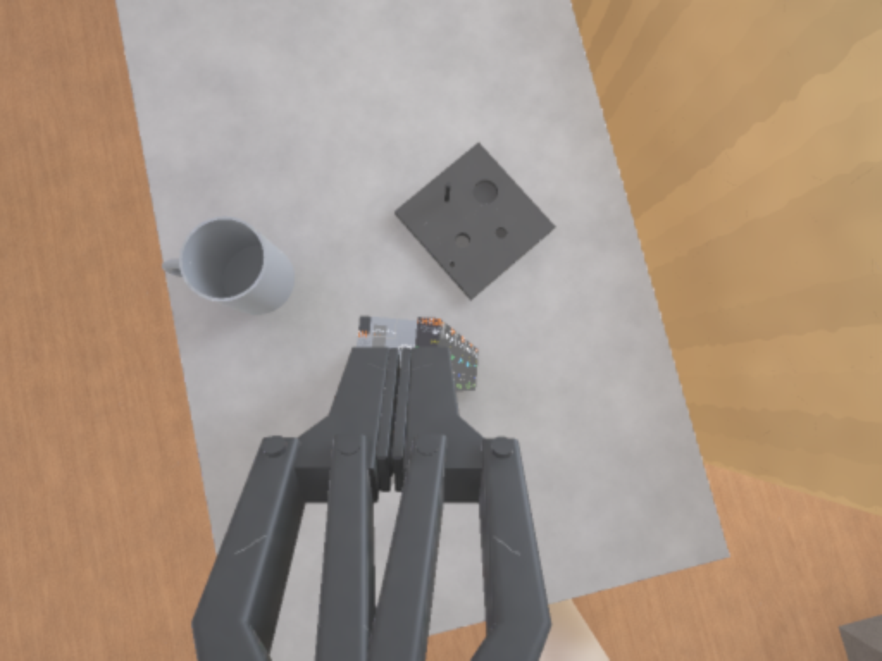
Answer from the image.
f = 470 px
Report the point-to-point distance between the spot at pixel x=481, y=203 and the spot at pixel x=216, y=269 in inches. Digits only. 12.9
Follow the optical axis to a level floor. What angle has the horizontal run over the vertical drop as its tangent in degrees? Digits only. 6
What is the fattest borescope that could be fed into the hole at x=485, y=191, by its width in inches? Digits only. 1.2
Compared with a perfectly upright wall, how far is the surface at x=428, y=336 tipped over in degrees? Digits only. 79
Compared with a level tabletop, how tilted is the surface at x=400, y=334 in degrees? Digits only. 0
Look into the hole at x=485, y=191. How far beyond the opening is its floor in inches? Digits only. 0.3
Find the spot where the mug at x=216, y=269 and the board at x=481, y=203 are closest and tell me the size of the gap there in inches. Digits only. 5.6
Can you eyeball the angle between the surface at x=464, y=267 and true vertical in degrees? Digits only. 89
